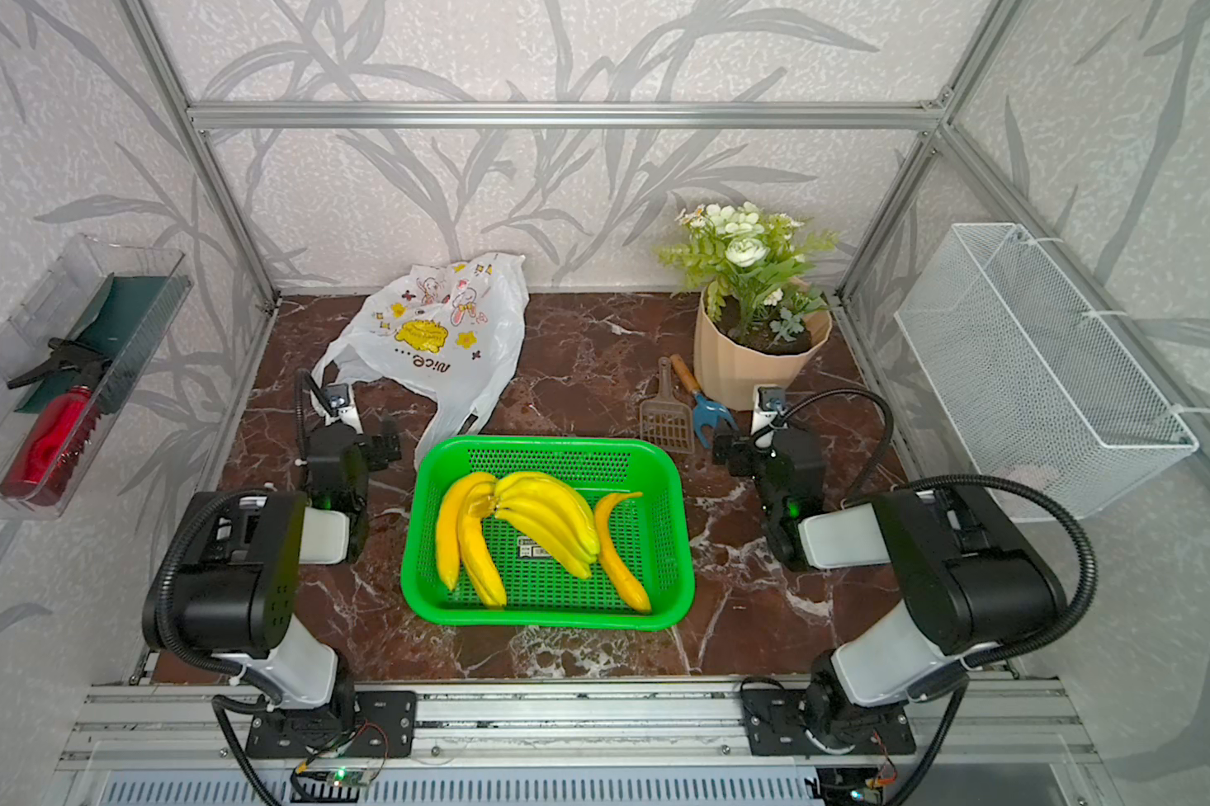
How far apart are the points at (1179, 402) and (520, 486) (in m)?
0.73
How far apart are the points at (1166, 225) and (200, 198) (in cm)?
131.1
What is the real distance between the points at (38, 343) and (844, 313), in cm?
132.2
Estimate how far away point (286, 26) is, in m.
0.87
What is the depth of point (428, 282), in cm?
118.7
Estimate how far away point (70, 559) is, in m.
0.75
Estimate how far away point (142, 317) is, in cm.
69.9
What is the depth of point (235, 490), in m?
0.97
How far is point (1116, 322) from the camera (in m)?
0.69
